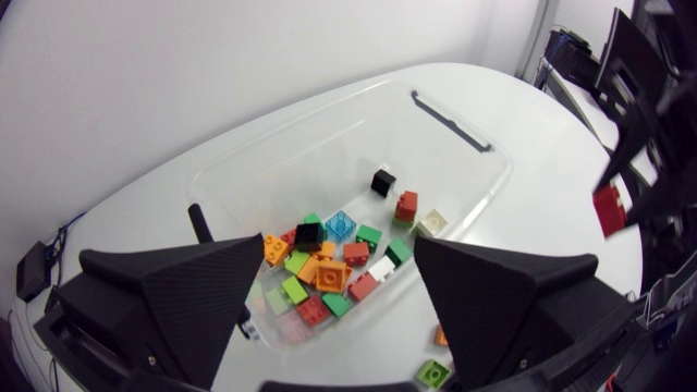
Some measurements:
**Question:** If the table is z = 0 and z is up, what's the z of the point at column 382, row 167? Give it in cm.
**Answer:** Relative to the table, the height of the point at column 382, row 167 is 3.6 cm.

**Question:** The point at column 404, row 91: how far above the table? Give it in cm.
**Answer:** Relative to the table, the height of the point at column 404, row 91 is 16.9 cm.

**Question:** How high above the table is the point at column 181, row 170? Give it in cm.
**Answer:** The point at column 181, row 170 is 0.0 cm above the table.

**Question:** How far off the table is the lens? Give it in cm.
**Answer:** The camera is 33.4 cm above the table.

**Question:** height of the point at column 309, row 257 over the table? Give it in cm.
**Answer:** The point at column 309, row 257 is 3.4 cm above the table.

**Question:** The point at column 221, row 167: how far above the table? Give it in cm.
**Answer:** Relative to the table, the height of the point at column 221, row 167 is 17.1 cm.

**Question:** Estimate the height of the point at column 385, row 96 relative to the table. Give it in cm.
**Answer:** Relative to the table, the height of the point at column 385, row 96 is 16.0 cm.

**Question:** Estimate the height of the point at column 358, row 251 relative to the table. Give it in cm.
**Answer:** The point at column 358, row 251 is 3.7 cm above the table.

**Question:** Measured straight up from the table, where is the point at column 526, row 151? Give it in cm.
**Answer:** Measured up from the table, the point at column 526, row 151 is at 0.0 cm.

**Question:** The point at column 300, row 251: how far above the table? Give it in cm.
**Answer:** The point at column 300, row 251 is 3.8 cm above the table.

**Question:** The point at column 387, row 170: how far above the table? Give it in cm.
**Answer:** Measured up from the table, the point at column 387, row 170 is at 3.5 cm.

